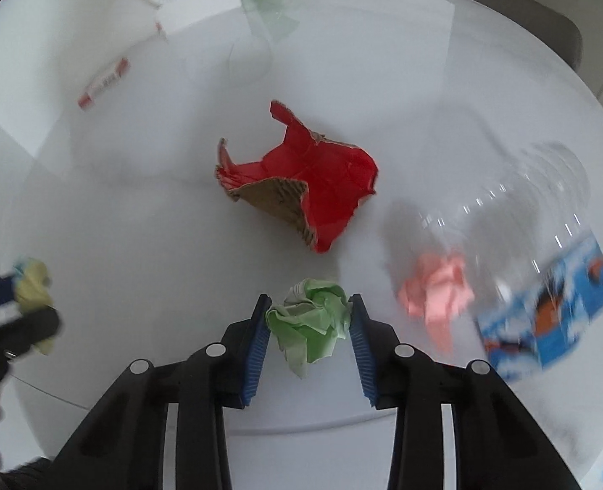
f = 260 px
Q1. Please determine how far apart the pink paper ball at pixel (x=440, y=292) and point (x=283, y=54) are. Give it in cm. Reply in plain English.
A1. Best guess: 30.2 centimeters.

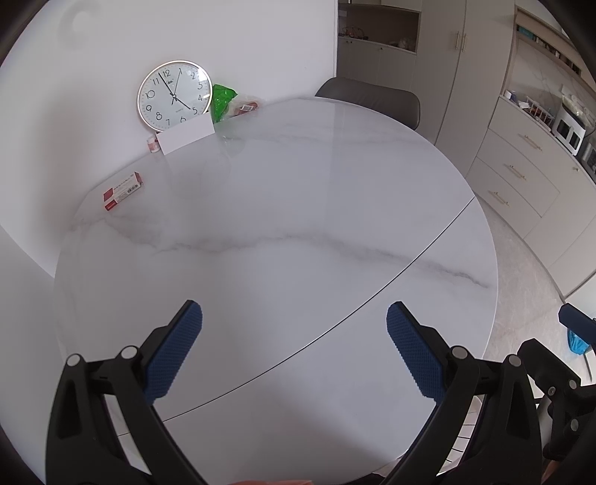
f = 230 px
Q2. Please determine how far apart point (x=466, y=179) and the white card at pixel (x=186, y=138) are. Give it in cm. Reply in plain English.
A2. Best guess: 210.6 centimeters.

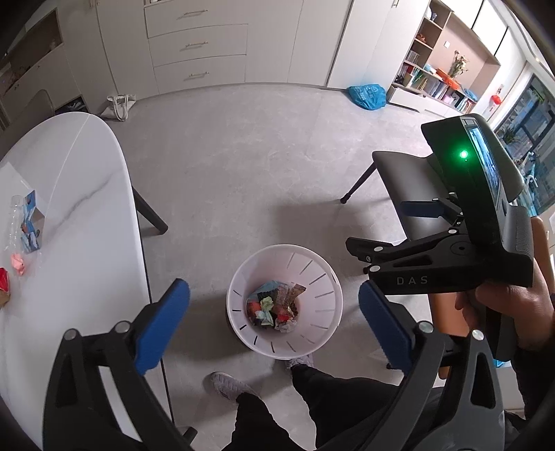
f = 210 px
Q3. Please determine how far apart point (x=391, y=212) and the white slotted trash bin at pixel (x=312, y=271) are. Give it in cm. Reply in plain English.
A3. Best guess: 97.2 centimeters.

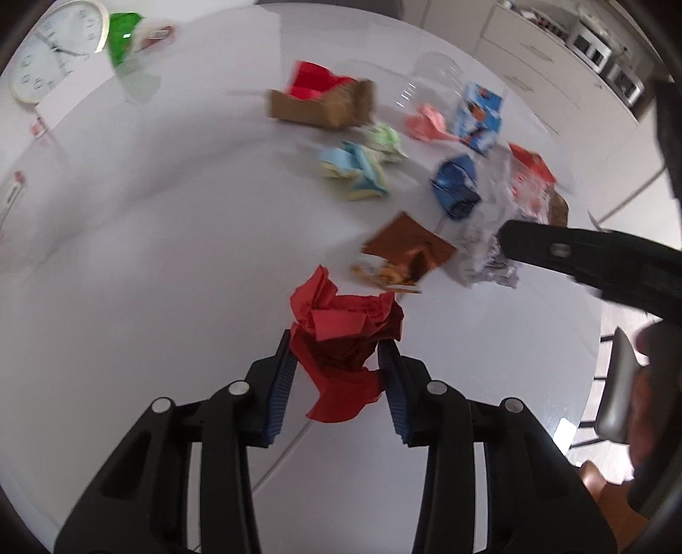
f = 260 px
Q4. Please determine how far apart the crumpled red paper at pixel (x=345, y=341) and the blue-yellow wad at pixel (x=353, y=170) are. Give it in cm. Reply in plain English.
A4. Best guess: 12.6 centimeters.

